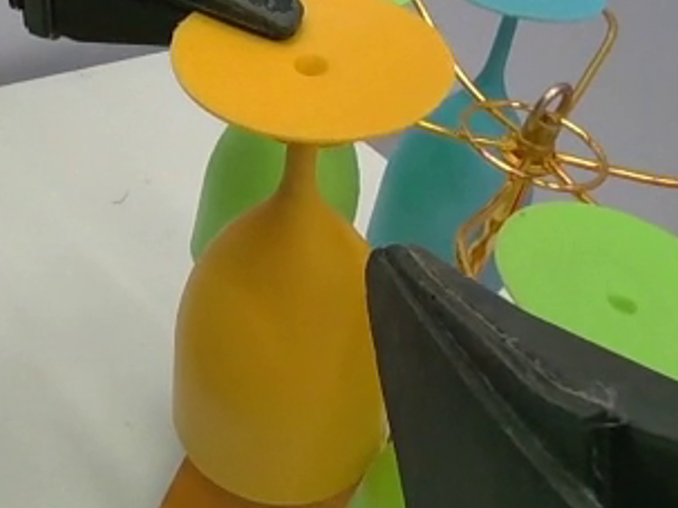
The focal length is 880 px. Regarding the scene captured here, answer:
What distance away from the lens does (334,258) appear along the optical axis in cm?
27.6

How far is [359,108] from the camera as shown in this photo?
0.223 meters

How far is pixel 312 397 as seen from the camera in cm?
29.1

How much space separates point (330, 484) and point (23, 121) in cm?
59.7

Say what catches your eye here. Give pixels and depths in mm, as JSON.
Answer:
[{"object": "orange bowl", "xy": [280, 356], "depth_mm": 282}]

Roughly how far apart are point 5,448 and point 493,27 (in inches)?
21.59

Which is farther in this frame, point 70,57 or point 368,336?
point 70,57

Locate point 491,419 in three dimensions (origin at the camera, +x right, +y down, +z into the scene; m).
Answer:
(0.016, 0.018, 0.103)

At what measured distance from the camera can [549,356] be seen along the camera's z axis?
10.0cm

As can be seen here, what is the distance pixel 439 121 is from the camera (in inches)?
17.61

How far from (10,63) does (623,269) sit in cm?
74.9

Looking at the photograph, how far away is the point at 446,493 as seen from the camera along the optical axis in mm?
119

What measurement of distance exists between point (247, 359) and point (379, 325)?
0.460ft

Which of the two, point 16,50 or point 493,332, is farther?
point 16,50

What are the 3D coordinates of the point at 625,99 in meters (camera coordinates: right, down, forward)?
(0.228, -0.126, 0.745)

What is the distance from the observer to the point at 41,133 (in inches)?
31.40

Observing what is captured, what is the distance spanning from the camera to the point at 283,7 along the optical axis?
242 mm

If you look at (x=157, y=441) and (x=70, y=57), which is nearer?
(x=157, y=441)
